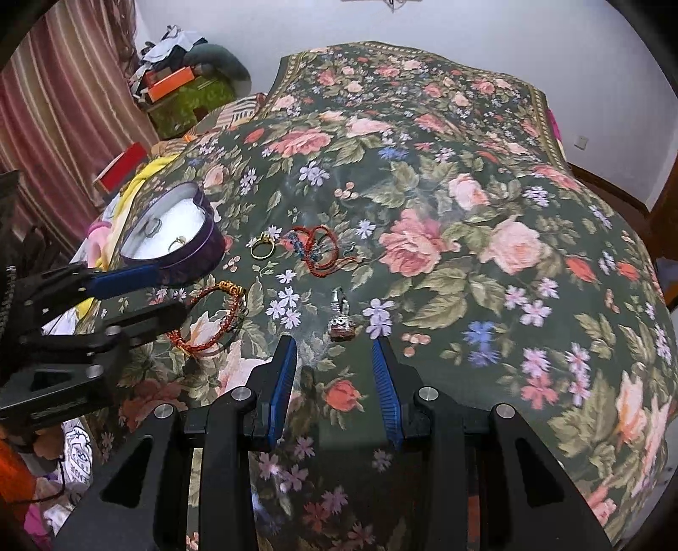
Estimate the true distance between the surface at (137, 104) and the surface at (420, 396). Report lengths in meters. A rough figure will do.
Close to 2.01 m.
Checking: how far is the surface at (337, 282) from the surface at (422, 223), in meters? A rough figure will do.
~0.08 m
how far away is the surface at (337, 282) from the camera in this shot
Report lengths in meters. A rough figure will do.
Around 0.18 m.
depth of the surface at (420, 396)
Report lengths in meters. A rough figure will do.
Close to 0.08 m.
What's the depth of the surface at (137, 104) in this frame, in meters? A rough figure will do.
Roughly 1.06 m.
